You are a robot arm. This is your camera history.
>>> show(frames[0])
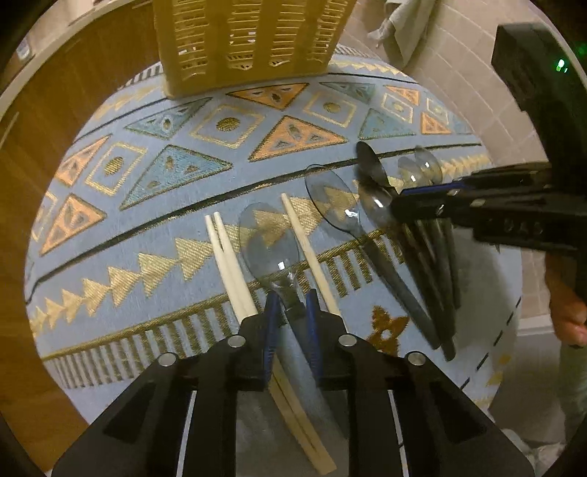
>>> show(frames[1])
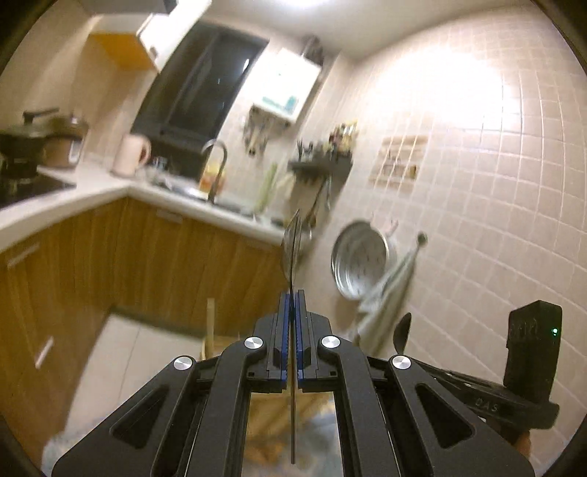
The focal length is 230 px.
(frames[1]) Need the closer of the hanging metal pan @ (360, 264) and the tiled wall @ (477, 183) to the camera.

tiled wall

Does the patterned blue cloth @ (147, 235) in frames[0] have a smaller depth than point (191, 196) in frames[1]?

yes

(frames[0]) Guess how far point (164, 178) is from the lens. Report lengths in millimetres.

139

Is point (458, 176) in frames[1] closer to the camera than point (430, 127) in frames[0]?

no

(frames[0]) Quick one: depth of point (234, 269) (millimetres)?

130

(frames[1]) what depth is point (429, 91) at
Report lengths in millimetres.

673

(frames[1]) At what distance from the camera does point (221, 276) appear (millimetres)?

1191

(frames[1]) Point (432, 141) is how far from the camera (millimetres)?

649

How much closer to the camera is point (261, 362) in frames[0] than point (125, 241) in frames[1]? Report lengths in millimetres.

875

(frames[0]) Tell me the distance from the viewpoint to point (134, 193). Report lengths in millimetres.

131

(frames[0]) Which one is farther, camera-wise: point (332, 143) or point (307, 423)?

point (332, 143)

